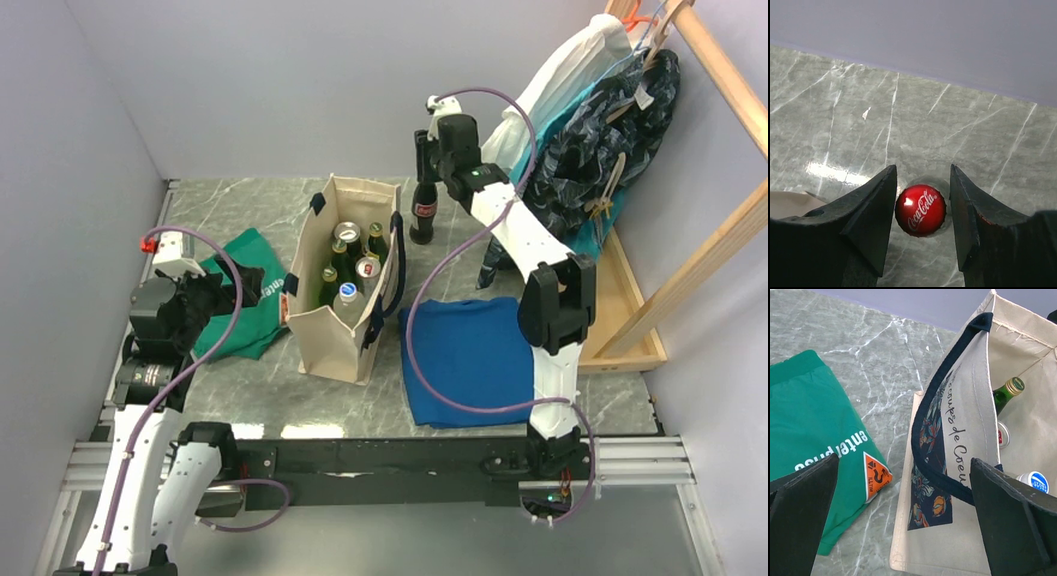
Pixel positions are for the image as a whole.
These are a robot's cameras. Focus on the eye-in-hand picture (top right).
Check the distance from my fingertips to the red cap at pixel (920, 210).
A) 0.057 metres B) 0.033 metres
B)
